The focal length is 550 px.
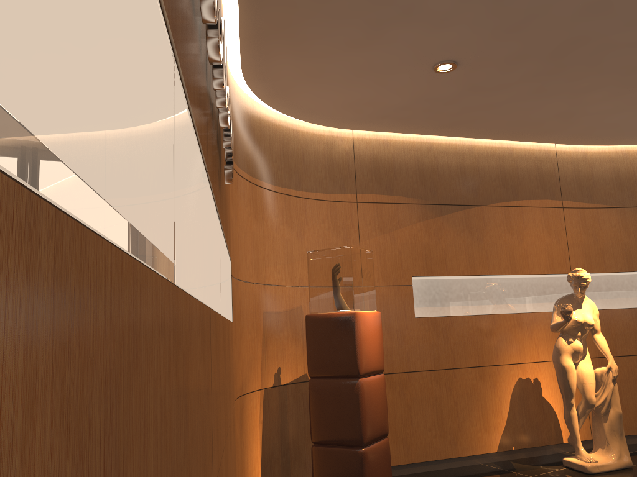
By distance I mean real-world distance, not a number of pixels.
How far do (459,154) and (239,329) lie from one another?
323cm

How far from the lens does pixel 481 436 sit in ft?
17.7

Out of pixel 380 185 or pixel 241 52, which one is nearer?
pixel 241 52

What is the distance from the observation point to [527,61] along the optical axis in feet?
13.8

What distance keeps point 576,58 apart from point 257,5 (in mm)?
2482

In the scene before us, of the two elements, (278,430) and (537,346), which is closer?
(278,430)

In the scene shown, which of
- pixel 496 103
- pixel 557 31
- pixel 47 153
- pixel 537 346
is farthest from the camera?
pixel 537 346

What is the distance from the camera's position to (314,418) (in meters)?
4.16

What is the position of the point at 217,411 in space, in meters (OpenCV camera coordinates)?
(-0.33, 0.56, 1.79)

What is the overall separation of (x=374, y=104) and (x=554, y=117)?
188cm

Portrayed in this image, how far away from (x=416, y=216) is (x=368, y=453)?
2493mm

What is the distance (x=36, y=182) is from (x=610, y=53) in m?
4.68

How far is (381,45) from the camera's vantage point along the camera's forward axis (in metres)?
3.84

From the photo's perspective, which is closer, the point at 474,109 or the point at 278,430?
the point at 278,430

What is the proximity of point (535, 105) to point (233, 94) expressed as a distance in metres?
2.77

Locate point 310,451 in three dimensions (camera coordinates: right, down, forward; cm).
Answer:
(-7, 183, 474)

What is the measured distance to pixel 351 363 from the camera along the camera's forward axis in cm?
407

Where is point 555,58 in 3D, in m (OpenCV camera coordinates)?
(1.79, -1.36, 4.17)

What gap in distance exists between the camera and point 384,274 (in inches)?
212

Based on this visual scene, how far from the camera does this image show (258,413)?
4244 millimetres

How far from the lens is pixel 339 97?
4670 mm

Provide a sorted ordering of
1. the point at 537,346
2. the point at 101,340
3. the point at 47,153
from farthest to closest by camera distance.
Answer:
the point at 537,346 > the point at 101,340 > the point at 47,153

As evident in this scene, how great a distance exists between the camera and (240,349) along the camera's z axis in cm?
399
